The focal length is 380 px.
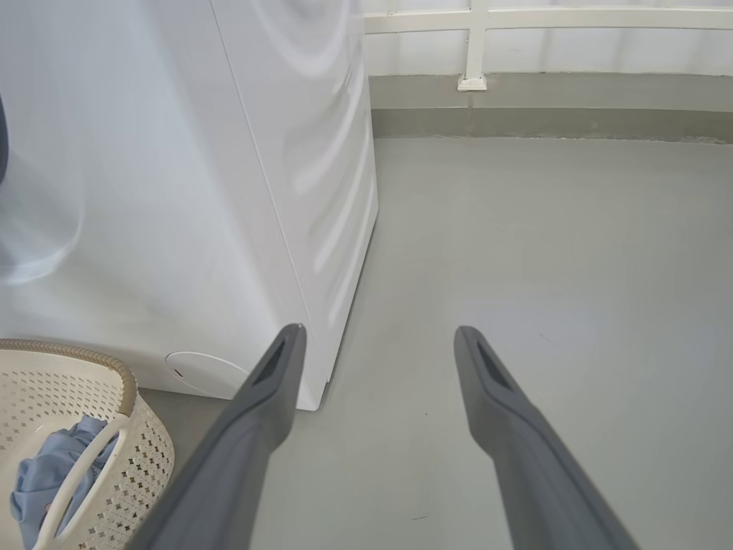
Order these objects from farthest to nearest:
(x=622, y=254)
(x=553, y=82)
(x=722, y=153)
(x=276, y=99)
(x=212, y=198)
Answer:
1. (x=553, y=82)
2. (x=722, y=153)
3. (x=622, y=254)
4. (x=276, y=99)
5. (x=212, y=198)

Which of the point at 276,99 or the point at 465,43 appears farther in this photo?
the point at 465,43

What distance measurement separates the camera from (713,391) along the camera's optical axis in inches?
15.65

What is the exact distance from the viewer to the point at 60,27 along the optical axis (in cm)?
16.3

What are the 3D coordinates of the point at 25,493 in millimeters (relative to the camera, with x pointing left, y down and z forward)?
(278, 178, 289)

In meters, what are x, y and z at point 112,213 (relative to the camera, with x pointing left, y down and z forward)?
(0.167, -0.040, 0.244)

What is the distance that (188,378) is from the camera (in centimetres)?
40.7

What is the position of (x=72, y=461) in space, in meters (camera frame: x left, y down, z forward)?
(0.248, 0.157, 0.306)

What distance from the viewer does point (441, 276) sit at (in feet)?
1.88

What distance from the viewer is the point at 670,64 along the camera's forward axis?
873mm

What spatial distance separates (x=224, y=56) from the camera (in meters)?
0.21

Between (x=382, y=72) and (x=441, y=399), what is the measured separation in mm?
870

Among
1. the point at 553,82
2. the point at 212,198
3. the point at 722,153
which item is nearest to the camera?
the point at 212,198

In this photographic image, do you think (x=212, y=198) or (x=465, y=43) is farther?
(x=465, y=43)

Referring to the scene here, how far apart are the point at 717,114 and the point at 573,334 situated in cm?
68.3

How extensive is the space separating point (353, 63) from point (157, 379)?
0.44 metres

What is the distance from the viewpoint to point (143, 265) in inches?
10.89

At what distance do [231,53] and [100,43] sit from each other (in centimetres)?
6.9

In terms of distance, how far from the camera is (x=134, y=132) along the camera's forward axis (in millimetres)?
197

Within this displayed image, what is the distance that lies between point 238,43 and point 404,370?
37.5cm

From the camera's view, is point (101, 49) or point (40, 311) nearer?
point (101, 49)

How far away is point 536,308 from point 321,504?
0.36 meters

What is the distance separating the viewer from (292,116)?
0.30 m
